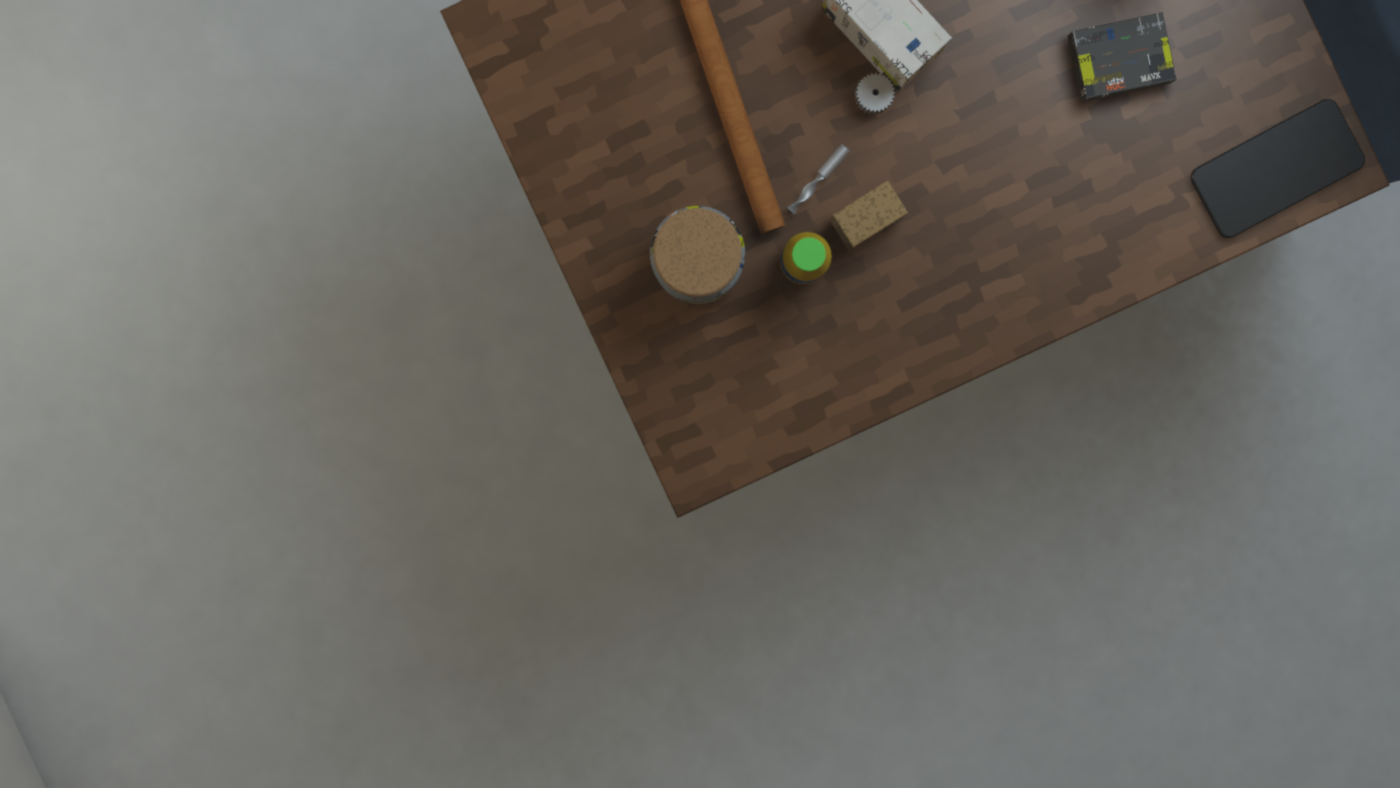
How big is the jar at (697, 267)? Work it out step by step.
Actual span ≈ 8.8 cm
Endpoints: (697, 206), (697, 303)
Span in pixels = 303 - 206 = 97 px
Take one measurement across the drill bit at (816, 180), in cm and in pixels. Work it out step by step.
Actual span ≈ 8.1 cm
Endpoints: (790, 211), (846, 147)
Span in pixels = sqrt((846 - 790)^2 + (211 - 147)^2) = 85 px
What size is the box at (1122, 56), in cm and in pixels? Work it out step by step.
Actual span ≈ 9.2 cm
Endpoints: (1074, 67), (1169, 47)
Span in pixels = sqrt((1169 - 1074)^2 + (67 - 47)^2) = 97 px
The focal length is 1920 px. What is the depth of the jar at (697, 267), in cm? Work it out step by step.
Depth = focal length * actual span / span in pixels = 1920 * 8.8 / 97 = 174.2 cm
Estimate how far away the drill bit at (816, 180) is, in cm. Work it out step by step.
Depth = focal length * actual span / span in pixels = 1920 * 8.1 / 85 = 183.0 cm
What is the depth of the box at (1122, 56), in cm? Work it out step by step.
Depth = focal length * actual span / span in pixels = 1920 * 9.2 / 97 = 182.1 cm
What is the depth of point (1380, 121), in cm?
199.4
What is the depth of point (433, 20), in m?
2.484
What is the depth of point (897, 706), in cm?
249.2
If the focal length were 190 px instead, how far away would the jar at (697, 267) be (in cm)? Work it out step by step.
Depth = focal length * actual span / span in pixels = 190 * 8.8 / 97 = 17.2 cm
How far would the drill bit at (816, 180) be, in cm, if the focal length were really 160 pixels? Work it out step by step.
Depth = focal length * actual span / span in pixels = 160 * 8.1 / 85 = 15.2 cm
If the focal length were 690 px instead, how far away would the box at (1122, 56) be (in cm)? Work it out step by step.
Depth = focal length * actual span / span in pixels = 690 * 9.2 / 97 = 65.4 cm
